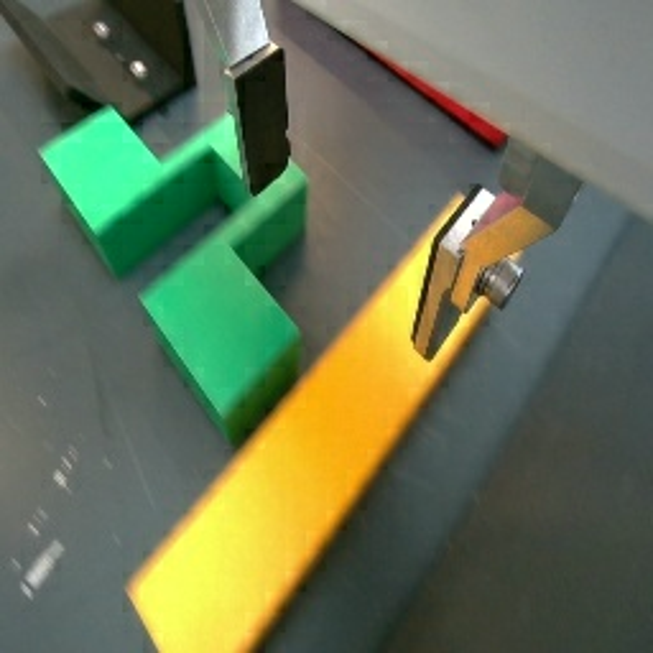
Input: How far apart are the spot at (587, 373) and the spot at (544, 526) in real space, point to point?
Output: A straight line from the spot at (587, 373) to the spot at (544, 526) would be 7 centimeters long.
Input: Depth check: which is nearer the camera, the spot at (269, 98) or the spot at (542, 396)?
Output: Comparing how far the spot at (269, 98) and the spot at (542, 396) are from the camera, the nearer is the spot at (269, 98).
Input: Tell me the distance between the camera and the spot at (587, 373).
Output: Measured from the camera, the spot at (587, 373) is 19 centimeters away.
Input: From the camera's point of view, which is nearer: the spot at (113, 113) or the spot at (552, 506)?
Output: Checking the spot at (113, 113) against the spot at (552, 506), the one with less depth is the spot at (552, 506).
Input: If I'm looking through this camera, how far away is the spot at (544, 526)?
Output: From the viewpoint of this photo, the spot at (544, 526) is 15 centimeters away.
Input: If I'm looking through this camera, how far away is the spot at (289, 105)?
Output: The depth at the spot at (289, 105) is 29 centimeters.
Input: What distance separates the spot at (552, 506) from the spot at (289, 105)?
Output: From the spot at (552, 506) to the spot at (289, 105) it is 25 centimeters.
Input: From the spot at (269, 98), how far is the spot at (542, 396)?
Output: A string stretched from the spot at (269, 98) to the spot at (542, 396) would measure 16 centimeters.
